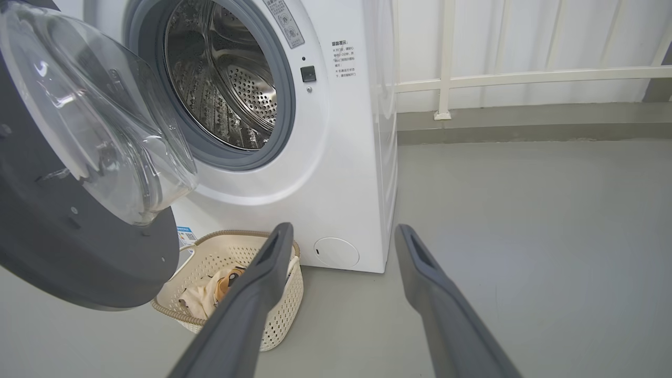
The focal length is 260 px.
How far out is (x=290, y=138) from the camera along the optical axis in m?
0.470

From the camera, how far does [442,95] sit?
3.685 ft

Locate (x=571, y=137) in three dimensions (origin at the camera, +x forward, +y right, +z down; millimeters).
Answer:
(990, 921, -198)

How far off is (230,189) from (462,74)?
1.057 m

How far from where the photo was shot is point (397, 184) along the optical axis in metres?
0.929

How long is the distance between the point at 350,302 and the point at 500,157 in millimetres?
802

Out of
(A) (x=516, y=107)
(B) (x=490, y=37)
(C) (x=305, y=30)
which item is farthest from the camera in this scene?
(A) (x=516, y=107)

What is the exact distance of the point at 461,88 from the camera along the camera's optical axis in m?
1.176

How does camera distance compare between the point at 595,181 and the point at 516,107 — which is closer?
the point at 595,181

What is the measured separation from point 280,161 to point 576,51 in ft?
3.927

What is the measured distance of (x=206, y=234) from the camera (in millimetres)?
687

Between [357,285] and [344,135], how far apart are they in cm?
36.3

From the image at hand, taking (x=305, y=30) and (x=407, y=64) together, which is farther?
(x=407, y=64)

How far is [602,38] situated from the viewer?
0.891 m

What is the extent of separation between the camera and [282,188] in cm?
54.1

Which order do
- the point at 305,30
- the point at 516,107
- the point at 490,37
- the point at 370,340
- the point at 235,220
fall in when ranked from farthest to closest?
1. the point at 516,107
2. the point at 490,37
3. the point at 235,220
4. the point at 370,340
5. the point at 305,30

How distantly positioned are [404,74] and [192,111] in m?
0.921

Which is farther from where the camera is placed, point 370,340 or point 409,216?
point 409,216

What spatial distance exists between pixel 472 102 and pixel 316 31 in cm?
109.5

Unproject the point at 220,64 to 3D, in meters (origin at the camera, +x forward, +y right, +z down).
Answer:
(0.681, -0.306, -0.328)

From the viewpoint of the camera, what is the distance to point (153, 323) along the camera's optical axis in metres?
0.600

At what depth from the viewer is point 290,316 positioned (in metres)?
0.531

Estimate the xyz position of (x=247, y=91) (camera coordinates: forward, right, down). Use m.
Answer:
(0.723, -0.250, -0.271)
